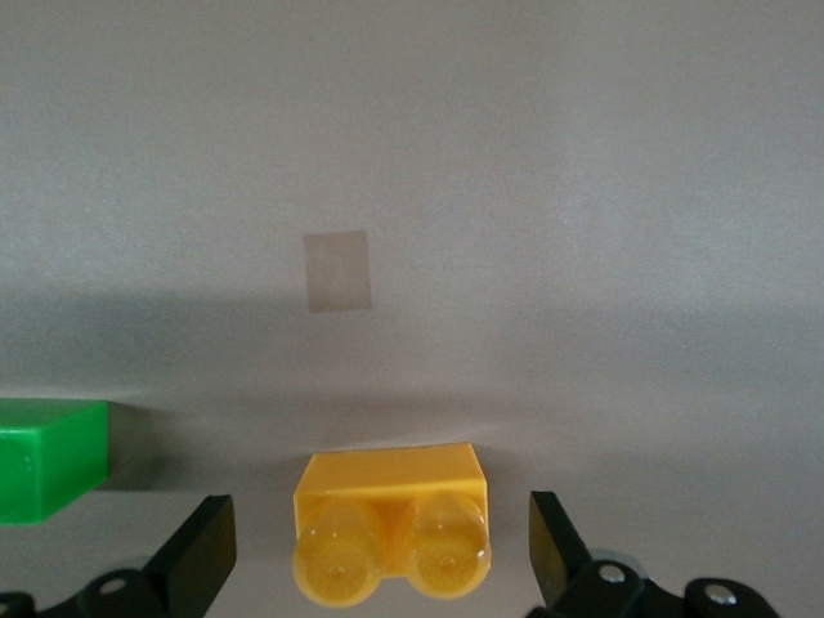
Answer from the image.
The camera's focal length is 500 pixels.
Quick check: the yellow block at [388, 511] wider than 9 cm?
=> No
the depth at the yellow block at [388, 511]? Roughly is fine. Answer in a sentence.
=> Along the camera's viewing axis, the yellow block at [388, 511] is 16 cm out.
